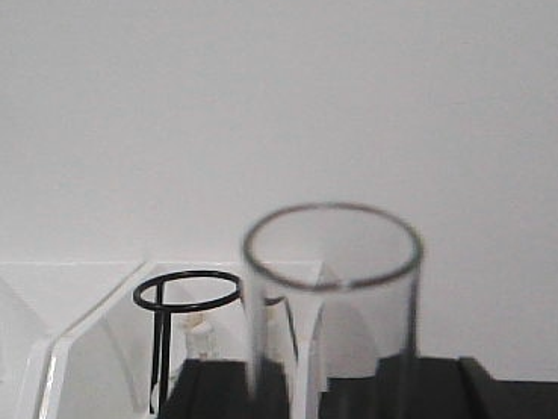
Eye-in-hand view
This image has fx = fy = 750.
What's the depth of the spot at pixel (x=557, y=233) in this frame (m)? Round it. 0.62 m
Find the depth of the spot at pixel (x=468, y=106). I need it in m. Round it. 0.61 m
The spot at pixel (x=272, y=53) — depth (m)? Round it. 0.63 m
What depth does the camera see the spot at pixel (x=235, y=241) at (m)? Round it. 0.67 m
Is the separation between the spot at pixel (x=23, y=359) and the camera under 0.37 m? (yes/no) no
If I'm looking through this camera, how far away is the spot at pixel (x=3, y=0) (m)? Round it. 0.65 m
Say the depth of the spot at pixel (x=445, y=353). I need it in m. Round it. 0.66 m
